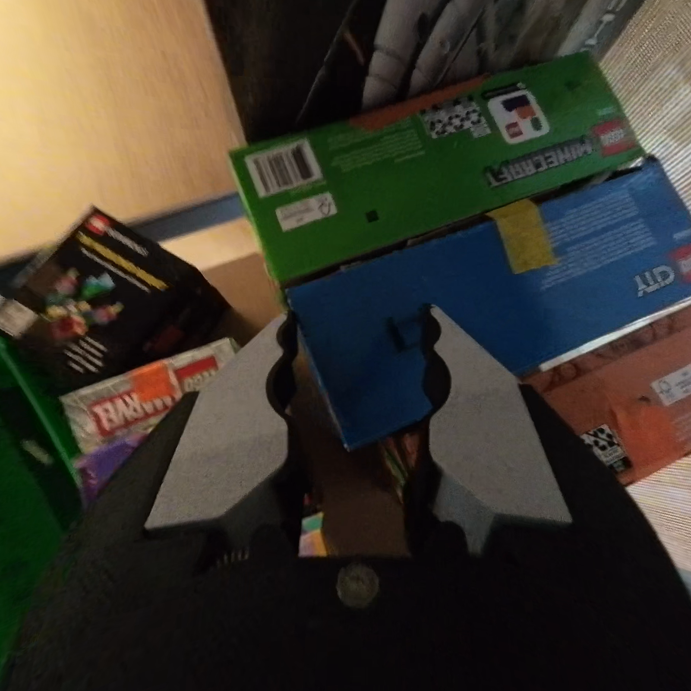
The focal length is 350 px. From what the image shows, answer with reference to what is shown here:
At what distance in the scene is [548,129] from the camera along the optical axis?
7.34 inches

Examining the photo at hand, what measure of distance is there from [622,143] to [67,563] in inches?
11.14

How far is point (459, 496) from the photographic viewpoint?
6.6 cm

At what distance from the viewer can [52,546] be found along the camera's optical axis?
13.68 inches

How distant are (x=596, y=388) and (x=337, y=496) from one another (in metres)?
0.27

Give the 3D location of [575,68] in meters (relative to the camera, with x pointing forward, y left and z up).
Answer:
(0.195, -0.136, 0.162)

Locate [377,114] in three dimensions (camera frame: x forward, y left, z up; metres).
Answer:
(0.182, -0.018, 0.122)

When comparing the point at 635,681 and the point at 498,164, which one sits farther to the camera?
the point at 498,164

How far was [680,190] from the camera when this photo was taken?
22.5 cm

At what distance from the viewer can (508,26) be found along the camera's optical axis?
0.18 meters

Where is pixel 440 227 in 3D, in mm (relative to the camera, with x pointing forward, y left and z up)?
(177, -50, 61)

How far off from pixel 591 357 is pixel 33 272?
16.48 inches

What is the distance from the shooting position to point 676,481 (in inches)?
12.05

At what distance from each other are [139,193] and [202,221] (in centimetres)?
7.8

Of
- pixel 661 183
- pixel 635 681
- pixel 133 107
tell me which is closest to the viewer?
pixel 635 681

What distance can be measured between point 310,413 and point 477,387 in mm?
294

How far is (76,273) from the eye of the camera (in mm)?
314

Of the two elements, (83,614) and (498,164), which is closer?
(83,614)

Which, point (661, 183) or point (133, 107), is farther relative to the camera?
point (133, 107)

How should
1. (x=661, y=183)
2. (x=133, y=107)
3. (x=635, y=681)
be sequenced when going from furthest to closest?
1. (x=133, y=107)
2. (x=661, y=183)
3. (x=635, y=681)

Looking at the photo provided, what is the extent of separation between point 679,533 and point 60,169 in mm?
818

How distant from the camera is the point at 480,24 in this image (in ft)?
0.56

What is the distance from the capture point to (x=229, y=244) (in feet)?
1.72
